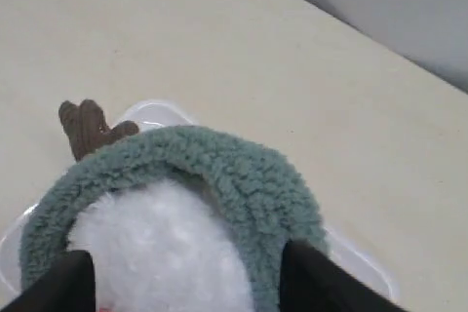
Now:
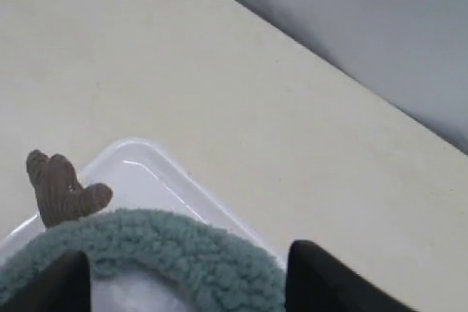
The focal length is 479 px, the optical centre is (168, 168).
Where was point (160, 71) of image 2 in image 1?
[173, 36]
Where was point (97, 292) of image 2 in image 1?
[132, 203]
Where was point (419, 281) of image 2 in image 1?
[432, 216]
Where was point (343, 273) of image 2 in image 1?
on the gripper
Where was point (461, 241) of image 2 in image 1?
out of view
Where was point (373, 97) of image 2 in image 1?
[380, 48]
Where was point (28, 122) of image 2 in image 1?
[53, 91]
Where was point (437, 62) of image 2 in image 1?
[439, 6]
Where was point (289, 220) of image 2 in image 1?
[304, 167]
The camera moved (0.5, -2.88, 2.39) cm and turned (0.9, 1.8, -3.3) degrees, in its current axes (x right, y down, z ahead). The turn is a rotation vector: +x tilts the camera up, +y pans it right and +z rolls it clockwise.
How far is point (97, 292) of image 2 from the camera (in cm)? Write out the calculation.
Same point in image 1: (132, 203)
Lens distortion: small
With the camera's turn undone = (132, 203) rotated by (-0.9, -1.8, 3.3) degrees = (115, 208)
Disparity in y = 208 - 292 = -84 px
Pixels from centre = 208 - 168 = 40 px
Depth = (focal length * move down - pixels from centre * move ahead) / disparity = (479 * (-2.88) - 40 * 2.39) / (-84) = (-1379.52 - 95.6) / (-84) = -1475.12 / (-84) = 17.6 cm
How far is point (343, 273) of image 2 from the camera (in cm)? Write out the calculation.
Same point in image 1: it moves with the camera, so can't triangulate
Depth by eye: about 9.7 cm
